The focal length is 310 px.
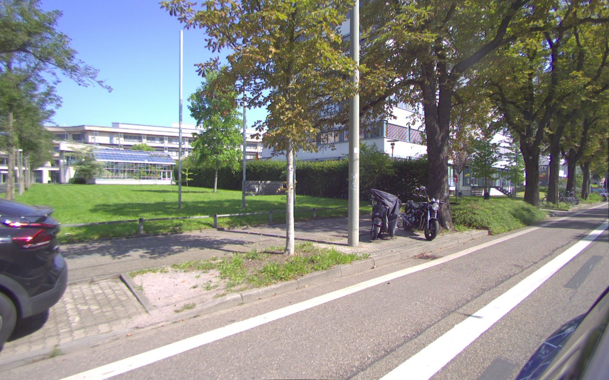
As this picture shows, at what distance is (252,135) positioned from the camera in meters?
6.16

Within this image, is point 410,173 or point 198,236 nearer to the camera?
point 198,236

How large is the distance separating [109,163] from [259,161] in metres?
33.0

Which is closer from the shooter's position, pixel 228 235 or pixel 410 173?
pixel 228 235

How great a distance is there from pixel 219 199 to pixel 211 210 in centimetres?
639

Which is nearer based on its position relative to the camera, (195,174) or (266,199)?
(266,199)

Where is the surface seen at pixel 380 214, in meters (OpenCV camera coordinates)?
(2.10, 0.72, 8.25)

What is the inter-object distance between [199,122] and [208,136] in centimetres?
279

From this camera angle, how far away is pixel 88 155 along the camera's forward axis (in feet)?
153

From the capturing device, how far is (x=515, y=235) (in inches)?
383

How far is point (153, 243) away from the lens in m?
7.35

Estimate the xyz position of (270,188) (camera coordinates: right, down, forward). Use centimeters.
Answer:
(-146, 11, 1522)

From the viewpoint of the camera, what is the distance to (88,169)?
46.3 metres

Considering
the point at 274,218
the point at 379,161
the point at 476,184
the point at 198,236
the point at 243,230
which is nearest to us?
the point at 198,236

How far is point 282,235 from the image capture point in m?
8.73

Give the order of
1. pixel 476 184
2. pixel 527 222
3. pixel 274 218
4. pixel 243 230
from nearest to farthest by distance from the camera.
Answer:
pixel 243 230 < pixel 274 218 < pixel 527 222 < pixel 476 184

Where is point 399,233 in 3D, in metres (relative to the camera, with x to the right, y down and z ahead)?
(2.97, 1.37, 9.44)

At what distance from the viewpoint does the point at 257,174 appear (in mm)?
33416

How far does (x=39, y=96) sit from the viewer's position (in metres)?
13.9

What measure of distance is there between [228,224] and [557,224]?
1260 cm

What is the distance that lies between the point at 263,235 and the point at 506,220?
9218mm

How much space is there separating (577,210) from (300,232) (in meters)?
19.3

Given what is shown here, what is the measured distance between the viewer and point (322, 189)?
87.4ft
